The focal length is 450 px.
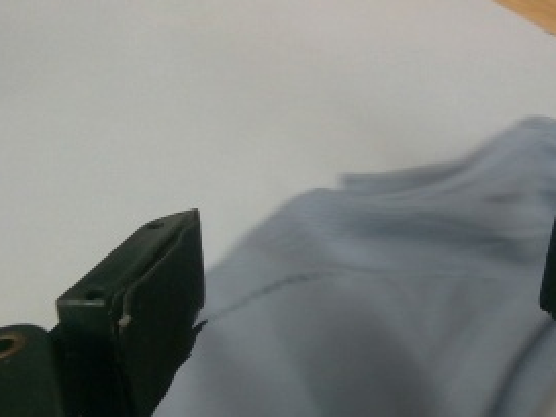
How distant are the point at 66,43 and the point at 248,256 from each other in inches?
8.83

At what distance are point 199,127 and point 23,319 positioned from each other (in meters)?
0.13

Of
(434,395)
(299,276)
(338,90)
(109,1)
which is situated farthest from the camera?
(109,1)

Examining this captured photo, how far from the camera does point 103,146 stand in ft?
0.87

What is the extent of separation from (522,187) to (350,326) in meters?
0.09

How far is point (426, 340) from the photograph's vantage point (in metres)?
0.16

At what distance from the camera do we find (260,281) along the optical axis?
0.608ft

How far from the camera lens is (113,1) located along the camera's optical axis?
0.34m

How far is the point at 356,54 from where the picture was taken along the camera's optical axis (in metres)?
0.27

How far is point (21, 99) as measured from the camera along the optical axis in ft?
0.99

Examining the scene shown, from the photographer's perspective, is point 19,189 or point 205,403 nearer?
point 205,403

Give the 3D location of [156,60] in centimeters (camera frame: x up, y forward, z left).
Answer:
(9.6, 29.8, 7.7)

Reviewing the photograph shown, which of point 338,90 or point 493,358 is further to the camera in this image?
point 338,90

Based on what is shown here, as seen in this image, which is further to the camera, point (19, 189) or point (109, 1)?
point (109, 1)

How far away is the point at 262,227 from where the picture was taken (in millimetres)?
214

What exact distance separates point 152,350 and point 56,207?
19.8 centimetres

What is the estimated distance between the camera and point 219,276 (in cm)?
20.0

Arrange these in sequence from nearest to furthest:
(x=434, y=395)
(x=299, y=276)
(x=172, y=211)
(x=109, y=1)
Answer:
1. (x=434, y=395)
2. (x=299, y=276)
3. (x=172, y=211)
4. (x=109, y=1)

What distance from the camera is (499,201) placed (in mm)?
179

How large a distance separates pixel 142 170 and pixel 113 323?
0.19 metres

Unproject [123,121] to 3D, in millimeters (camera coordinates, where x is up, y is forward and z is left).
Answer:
(51, 273, 89)

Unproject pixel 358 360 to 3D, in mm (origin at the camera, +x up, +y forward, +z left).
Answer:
(-56, 162, -30)

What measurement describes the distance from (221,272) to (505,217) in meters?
0.12
